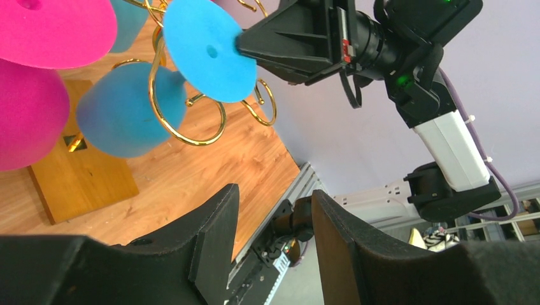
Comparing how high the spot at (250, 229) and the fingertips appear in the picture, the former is lower.
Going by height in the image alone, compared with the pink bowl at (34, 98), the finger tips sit lower.
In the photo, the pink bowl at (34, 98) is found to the left of the gripper.
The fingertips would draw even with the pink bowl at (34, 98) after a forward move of 5.6 cm.
